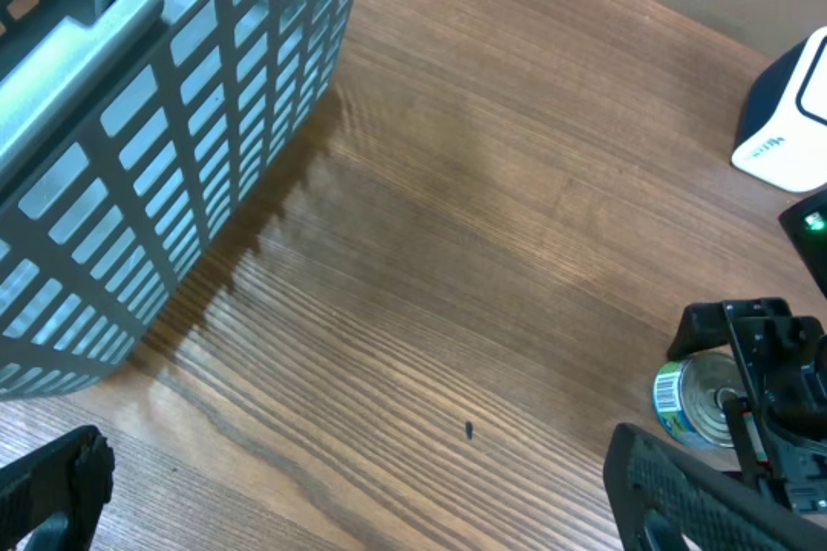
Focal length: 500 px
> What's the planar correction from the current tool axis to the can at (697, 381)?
0.253 m to the right; 0.160 m down.
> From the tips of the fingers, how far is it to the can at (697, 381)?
0.375 m.
